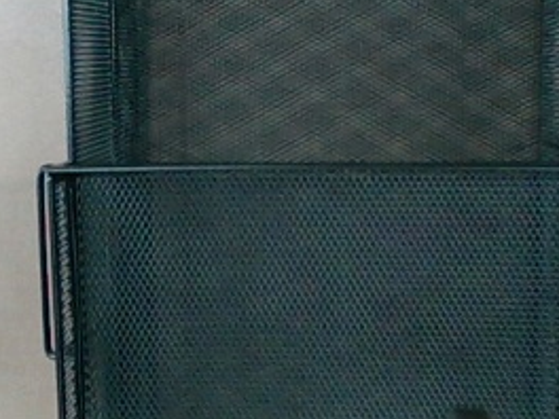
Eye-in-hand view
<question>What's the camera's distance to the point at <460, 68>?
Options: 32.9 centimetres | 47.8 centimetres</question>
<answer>47.8 centimetres</answer>
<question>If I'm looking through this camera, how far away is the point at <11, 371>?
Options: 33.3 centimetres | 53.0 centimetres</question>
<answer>53.0 centimetres</answer>
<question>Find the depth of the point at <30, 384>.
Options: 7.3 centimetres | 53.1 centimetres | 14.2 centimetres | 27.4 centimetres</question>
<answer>53.1 centimetres</answer>
